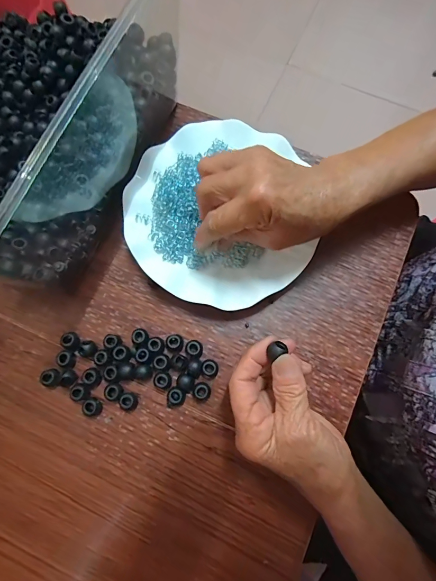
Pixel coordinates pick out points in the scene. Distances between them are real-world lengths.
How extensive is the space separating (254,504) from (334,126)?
1.198 metres

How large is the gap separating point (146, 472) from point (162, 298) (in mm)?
150

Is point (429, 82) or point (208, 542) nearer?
point (208, 542)

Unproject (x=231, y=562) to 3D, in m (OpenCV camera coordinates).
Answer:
(0.011, 0.218, 0.259)

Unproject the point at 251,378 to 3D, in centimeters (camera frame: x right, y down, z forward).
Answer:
(2.4, 6.5, 23.9)

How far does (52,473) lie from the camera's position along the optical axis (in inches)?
10.69

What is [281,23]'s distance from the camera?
182.9 centimetres

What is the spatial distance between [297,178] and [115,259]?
18.8 centimetres

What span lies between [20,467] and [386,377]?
1.123 feet

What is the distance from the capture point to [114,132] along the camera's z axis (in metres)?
0.286

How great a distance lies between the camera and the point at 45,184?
0.994ft

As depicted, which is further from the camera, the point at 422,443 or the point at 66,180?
the point at 66,180

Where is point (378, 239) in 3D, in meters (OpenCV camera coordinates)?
(0.160, -0.051, 0.321)

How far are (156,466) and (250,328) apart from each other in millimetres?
142

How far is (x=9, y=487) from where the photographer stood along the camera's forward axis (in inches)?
10.65

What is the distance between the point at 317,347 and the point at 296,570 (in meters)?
0.177

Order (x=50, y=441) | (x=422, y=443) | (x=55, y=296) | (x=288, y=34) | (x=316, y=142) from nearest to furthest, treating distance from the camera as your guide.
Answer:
(x=422, y=443)
(x=50, y=441)
(x=55, y=296)
(x=316, y=142)
(x=288, y=34)

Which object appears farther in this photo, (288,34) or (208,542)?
(288,34)

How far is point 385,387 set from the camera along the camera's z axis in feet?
1.042

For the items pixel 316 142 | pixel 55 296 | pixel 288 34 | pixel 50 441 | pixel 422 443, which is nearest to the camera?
pixel 422 443

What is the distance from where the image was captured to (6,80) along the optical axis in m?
0.332

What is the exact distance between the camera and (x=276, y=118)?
3.841 feet

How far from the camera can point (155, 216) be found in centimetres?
30.7
